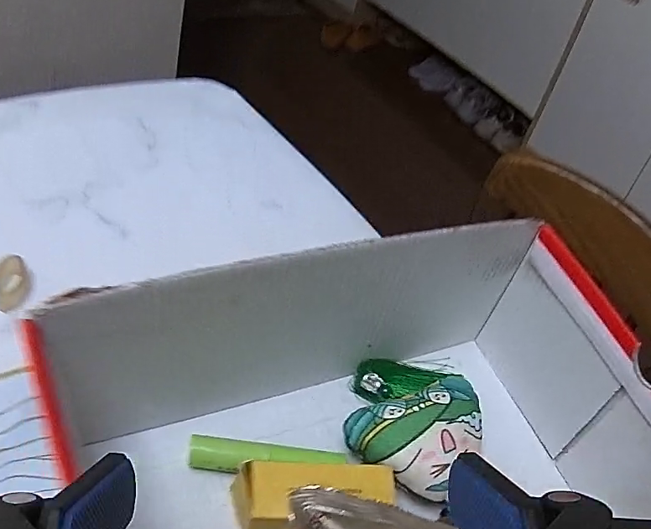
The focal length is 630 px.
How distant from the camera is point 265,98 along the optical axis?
2.089 metres

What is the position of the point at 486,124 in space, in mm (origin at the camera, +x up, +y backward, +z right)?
(510, -2186, 581)

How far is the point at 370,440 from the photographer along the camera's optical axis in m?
0.307

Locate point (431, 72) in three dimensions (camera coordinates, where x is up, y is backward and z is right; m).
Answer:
(0.765, -2.395, 0.423)

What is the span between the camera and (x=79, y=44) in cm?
118.8

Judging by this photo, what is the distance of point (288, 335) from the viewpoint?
31.3cm

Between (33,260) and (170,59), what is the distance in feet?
3.600

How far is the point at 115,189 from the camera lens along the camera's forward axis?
443mm

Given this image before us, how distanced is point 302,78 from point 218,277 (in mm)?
2115

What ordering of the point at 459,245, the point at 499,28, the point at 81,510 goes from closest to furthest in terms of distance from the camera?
the point at 81,510 < the point at 459,245 < the point at 499,28

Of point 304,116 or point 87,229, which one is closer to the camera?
point 87,229

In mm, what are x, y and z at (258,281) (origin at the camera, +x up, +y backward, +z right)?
(-7, -275, -29)

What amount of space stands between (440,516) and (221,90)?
17.04 inches

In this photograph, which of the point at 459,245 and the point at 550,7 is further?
the point at 550,7

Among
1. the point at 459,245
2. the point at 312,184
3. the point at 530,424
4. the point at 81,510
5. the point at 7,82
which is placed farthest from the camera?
the point at 7,82

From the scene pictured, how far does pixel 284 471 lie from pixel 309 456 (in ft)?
0.091

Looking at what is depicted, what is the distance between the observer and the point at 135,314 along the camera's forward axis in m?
0.250

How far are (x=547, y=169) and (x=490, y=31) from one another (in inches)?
66.17

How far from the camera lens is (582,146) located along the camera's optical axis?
73.94 inches

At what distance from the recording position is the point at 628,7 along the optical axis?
5.243 ft

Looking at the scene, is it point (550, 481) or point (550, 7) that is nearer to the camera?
point (550, 481)

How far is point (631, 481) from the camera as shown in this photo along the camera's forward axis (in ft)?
0.995

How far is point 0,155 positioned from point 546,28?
1.852 meters
